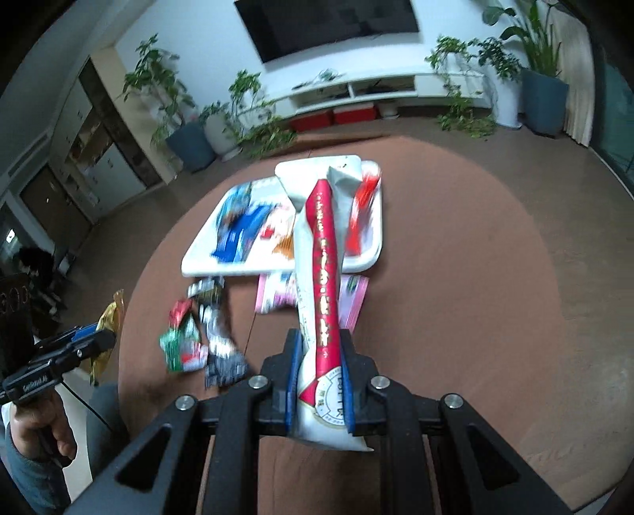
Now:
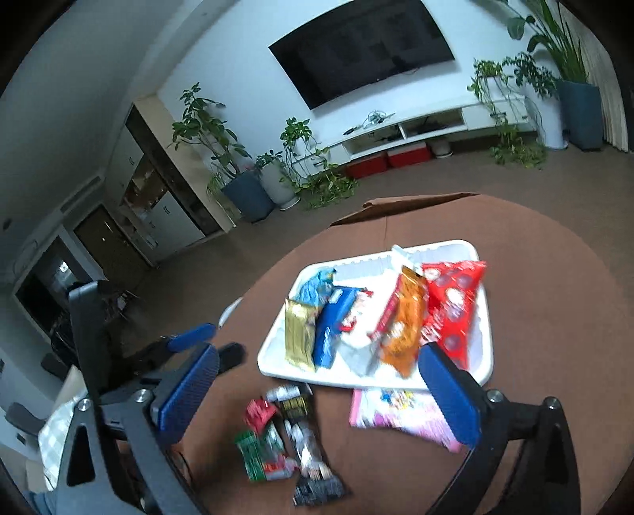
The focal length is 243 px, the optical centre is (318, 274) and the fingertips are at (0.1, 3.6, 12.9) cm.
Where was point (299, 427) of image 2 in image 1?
[208, 308]
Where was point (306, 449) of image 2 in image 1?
[215, 329]
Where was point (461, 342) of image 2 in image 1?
[354, 234]
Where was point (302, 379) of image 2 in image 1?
[216, 272]
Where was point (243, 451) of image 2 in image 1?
[165, 347]
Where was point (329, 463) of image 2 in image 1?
[236, 345]
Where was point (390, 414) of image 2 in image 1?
[286, 293]
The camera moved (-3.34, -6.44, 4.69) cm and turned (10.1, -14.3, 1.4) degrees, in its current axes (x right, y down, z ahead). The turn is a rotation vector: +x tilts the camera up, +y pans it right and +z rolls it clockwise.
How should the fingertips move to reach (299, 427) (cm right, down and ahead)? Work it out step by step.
Match in image 1: (208, 308)
Lens distortion: too large to triangulate
Depth by eye ≈ 19.7 cm
Right of the camera ≈ -1.8 cm
Down from the camera ≈ 14.5 cm
Offset = (right, down, depth) − fingertips = (-1.8, 14.5, 19.7) − (0.1, 3.6, 12.9) = (-1.9, 10.9, 6.8) cm
Would closing now pinch that exact spot? no
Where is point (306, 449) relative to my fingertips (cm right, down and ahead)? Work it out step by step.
Match in image 1: (215, 329)
Lens distortion: too large to triangulate
Depth by eye ≈ 17.4 cm
Right of the camera ≈ -1.0 cm
Down from the camera ≈ 15.5 cm
Offset = (right, down, depth) − fingertips = (-1.0, 15.5, 17.4) − (0.1, 3.6, 12.9) = (-1.1, 11.9, 4.5) cm
Would closing now pinch that exact spot? no
